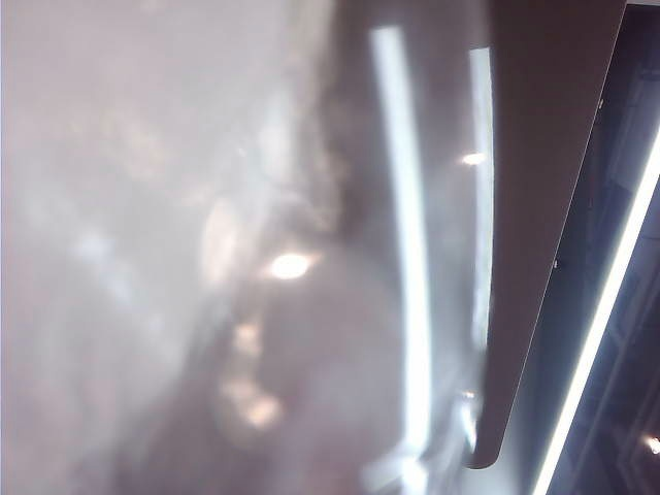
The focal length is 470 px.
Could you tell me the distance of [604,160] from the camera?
8.329ft

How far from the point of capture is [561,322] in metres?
2.905

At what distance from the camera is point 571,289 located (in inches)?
111.30

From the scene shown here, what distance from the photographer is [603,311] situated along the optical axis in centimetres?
239.7

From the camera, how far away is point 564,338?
290.8 centimetres

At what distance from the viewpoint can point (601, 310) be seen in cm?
240.1
